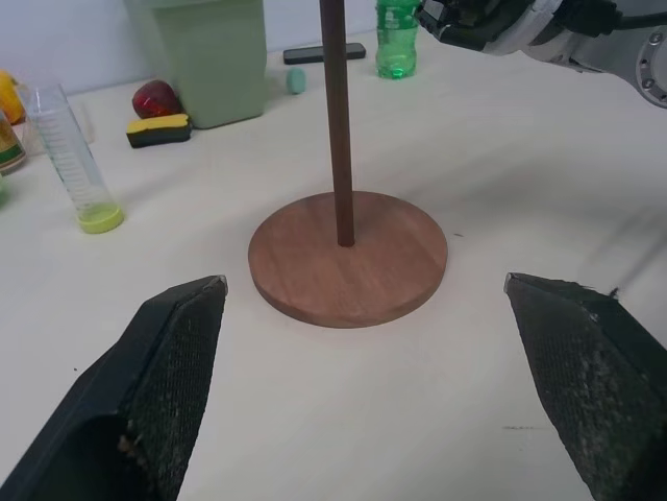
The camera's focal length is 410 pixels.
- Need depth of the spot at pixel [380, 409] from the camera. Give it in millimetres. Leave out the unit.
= 207
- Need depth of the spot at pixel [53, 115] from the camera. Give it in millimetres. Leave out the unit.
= 296
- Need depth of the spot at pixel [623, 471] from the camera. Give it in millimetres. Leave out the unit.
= 63
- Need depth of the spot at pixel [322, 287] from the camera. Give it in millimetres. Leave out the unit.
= 264
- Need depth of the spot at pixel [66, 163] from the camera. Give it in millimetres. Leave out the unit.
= 316
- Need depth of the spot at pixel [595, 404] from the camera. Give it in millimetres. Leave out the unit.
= 69
